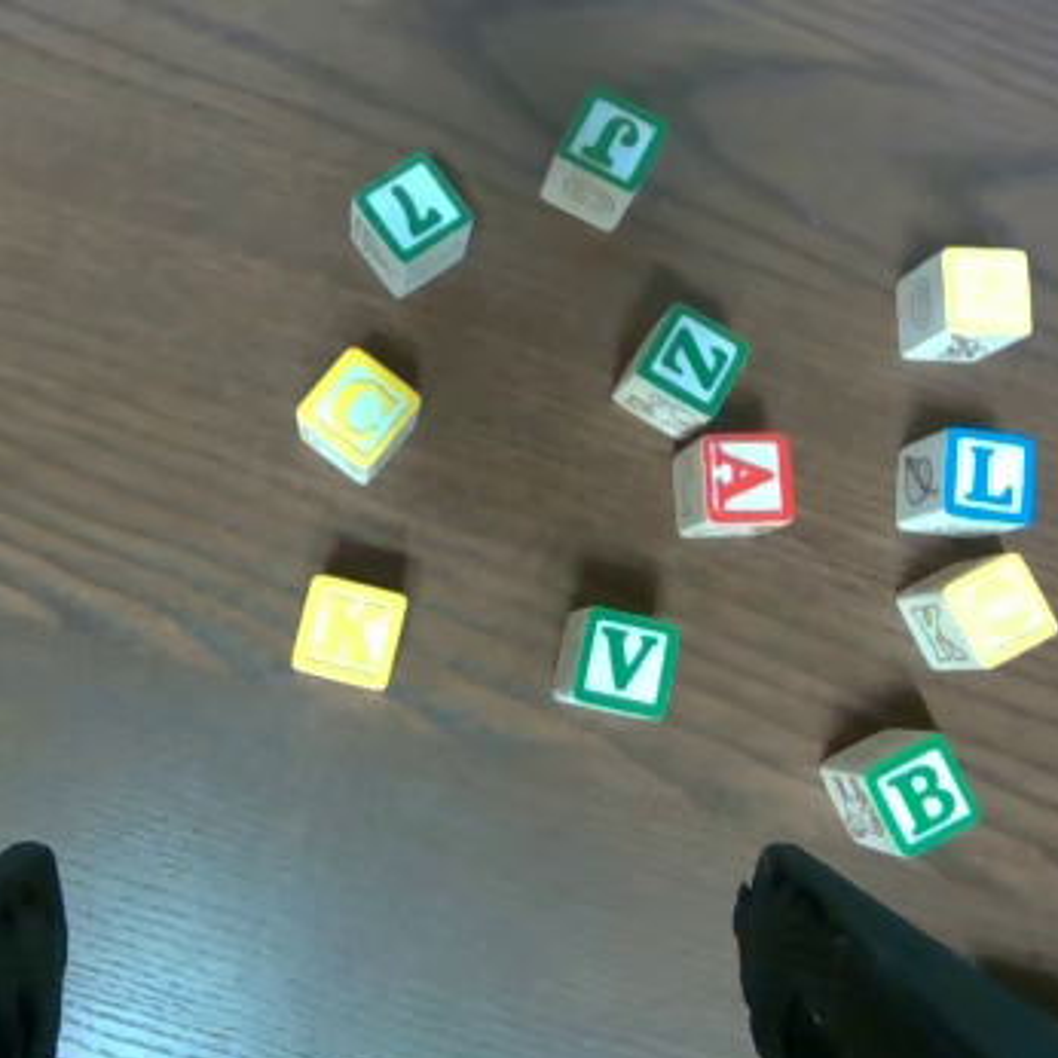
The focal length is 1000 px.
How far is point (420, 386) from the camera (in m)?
0.349
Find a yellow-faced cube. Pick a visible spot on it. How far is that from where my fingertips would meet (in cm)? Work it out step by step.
Where the fingertips would meet: pixel (386, 903), depth ≈ 9.5 cm
Yellow-faced cube: pixel (359, 411), depth ≈ 31.6 cm
Ahead = object depth − fingertip depth = 31.6 − 9.5 = 22.1 cm
Right of the fingertips ≈ -1.1 cm
Down from the fingertips ≈ -7.8 cm
Total distance = √(ahead² + right² + down²) = √(22.1² + (-1.1)² + (-7.8)²) = 23.5 cm
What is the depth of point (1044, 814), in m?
0.340
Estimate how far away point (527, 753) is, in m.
0.334
